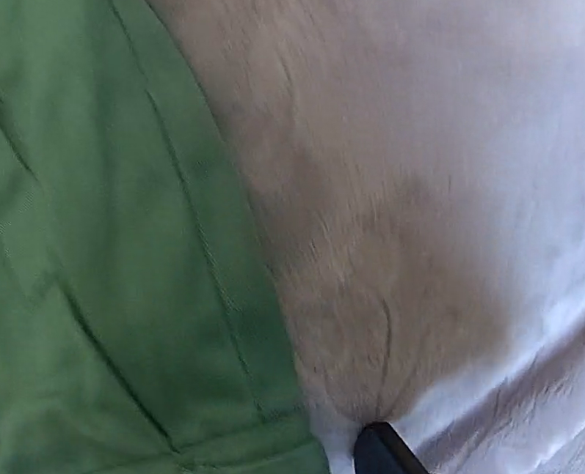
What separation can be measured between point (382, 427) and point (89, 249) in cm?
8.9

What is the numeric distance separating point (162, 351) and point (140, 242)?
0.094ft

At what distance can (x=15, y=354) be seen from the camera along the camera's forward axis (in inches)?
4.70

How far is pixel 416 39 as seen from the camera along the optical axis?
9.4 centimetres

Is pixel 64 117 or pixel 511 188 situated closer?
pixel 511 188

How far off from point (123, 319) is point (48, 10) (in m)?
0.101

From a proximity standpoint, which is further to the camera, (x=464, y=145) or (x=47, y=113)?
(x=47, y=113)

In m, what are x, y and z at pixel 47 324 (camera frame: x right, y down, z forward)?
(-0.072, 0.026, 0.117)

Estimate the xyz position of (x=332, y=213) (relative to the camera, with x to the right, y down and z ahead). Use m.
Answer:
(0.009, -0.005, 0.100)

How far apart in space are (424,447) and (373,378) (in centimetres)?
2.7

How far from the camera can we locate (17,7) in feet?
0.391

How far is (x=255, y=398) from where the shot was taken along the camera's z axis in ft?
0.342

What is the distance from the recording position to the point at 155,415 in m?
0.110

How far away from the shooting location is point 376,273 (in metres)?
0.098

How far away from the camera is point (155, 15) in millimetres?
108

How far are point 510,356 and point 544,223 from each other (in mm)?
31

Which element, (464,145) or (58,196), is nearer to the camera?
(464,145)

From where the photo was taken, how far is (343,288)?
10.1 centimetres

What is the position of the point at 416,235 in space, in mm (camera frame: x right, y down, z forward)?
(27, -1, 95)

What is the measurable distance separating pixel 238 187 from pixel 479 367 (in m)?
0.070

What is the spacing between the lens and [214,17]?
0.346ft
